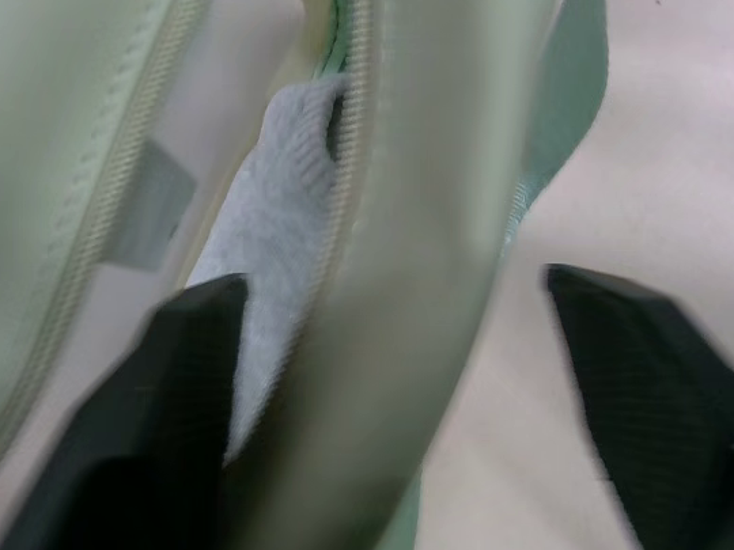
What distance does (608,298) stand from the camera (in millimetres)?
81

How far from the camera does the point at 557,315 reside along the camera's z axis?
3.82 inches

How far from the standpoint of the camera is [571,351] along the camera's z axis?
0.304ft

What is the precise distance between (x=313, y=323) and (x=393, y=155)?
2.4 cm

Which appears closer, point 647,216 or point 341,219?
point 341,219

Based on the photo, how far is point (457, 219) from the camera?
76 mm

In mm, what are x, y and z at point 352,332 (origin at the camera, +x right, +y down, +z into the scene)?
(-2, 7, 69)

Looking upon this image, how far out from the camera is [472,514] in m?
0.189

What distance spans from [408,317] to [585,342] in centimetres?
3.4

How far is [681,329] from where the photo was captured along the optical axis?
0.229ft

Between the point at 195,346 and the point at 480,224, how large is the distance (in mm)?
43

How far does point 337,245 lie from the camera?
6.8cm

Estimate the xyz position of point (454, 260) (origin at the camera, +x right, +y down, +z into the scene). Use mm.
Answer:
(12, -2, 76)

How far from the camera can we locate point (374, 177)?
68mm

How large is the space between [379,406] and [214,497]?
0.95 inches

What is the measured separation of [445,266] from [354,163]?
0.020m

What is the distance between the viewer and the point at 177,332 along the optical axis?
6.9 centimetres

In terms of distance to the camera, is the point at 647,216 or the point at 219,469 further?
the point at 647,216

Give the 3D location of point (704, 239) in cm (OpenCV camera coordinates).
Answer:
(12.2, -1.3, 19.4)
